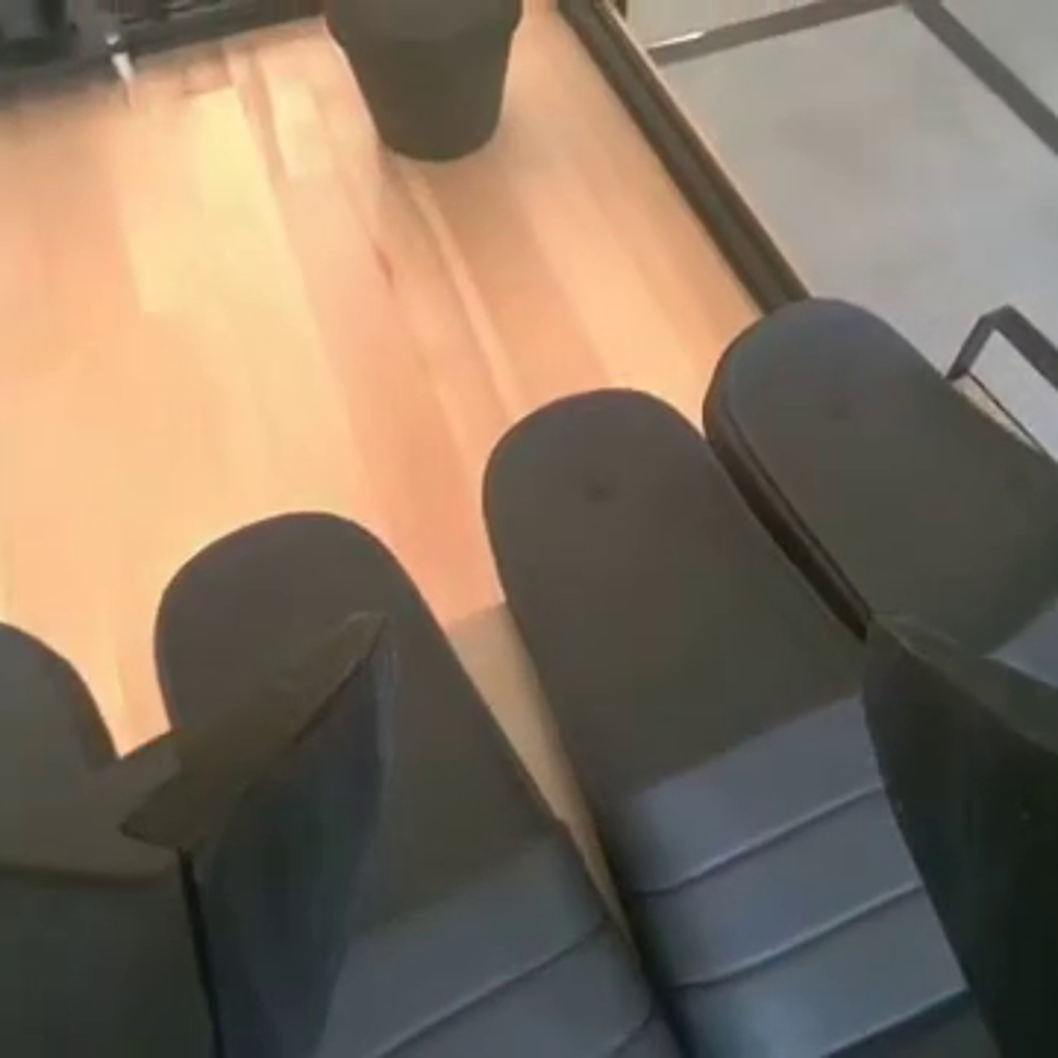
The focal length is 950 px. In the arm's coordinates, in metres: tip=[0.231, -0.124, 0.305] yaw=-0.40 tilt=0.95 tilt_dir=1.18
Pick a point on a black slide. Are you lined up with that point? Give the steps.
Black slide: at (489, 971)
Where the gripper would land if lowered vertically: (591, 903)
Offset right in the image ≈ -0.021 m
Offset up in the image ≈ -0.014 m
Image right, in the arm's axes = (cos(yaw), sin(yaw)) = (cos(-0.40), sin(-0.40)) = (0.921, -0.389)
Image up, in the arm's axes = (-sin(yaw), cos(yaw)) = (0.389, 0.921)
Move = offset right * image right + offset up * image up = -0.021 * (0.921, -0.389) + (-0.014) * (0.389, 0.921) = (-0.025, -0.005) m
Target = tip + move = (0.231, -0.124) + (-0.025, -0.005) = (0.206, -0.129) m
Distance to move = sqrt((-0.025)^2 + (-0.005)^2) = 0.025 m
Lined up (within 0.02 m)? 0.025 >= 0.02, so no
